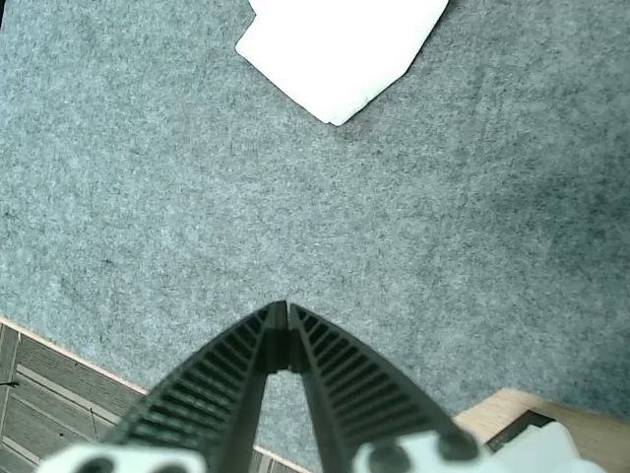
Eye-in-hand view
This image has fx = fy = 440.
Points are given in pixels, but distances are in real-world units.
Input: Measure the straight-line distance from point (267, 320) to point (476, 278).
Output: 15.3 centimetres
Input: i need the depth for point (267, 320)
Output: 12.0 centimetres
Input: Work out how far point (329, 394) is from point (94, 222).
Output: 29.1 centimetres
Input: Is the distance from the camera to point (73, 149) smaller than the distance from the camera to point (380, 453)? Answer yes or no.
Output: no
Input: I want to know how far point (380, 453) is from point (73, 149).
Output: 33.8 centimetres
